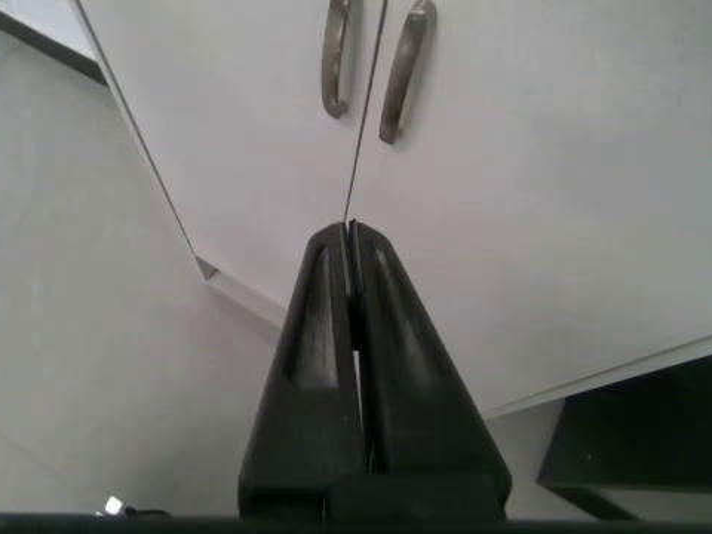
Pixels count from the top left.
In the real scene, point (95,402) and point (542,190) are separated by 93.7 centimetres, point to point.
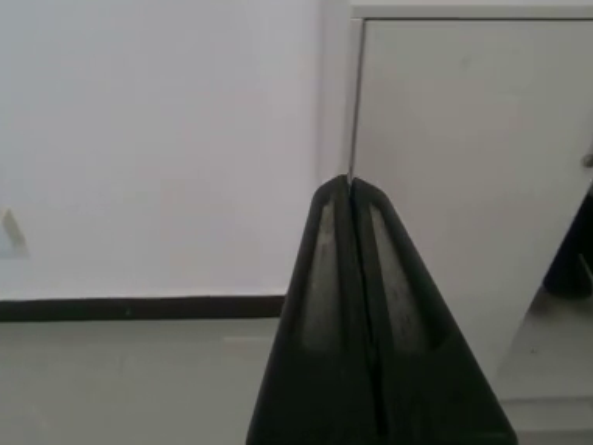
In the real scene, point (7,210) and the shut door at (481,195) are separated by 70.6 centimetres, point to point.
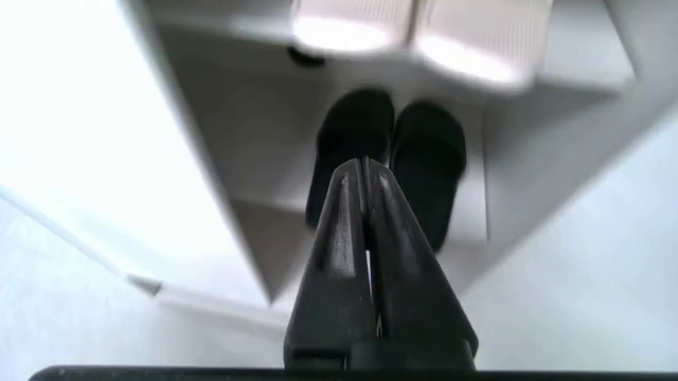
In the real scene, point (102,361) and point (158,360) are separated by 10.4 centimetres, point to point.
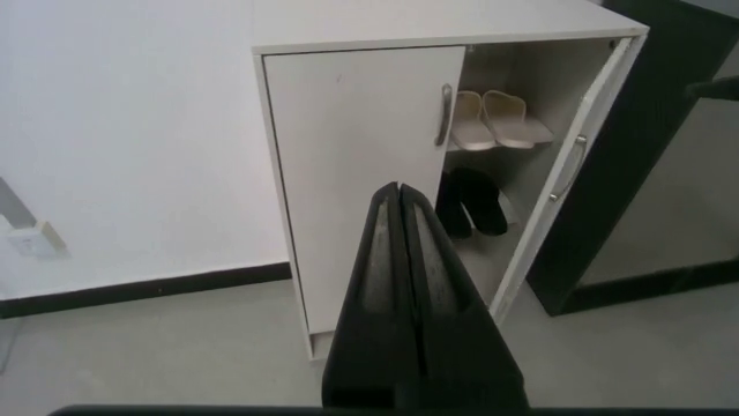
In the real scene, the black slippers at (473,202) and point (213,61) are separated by 54.7 centimetres, point to point.
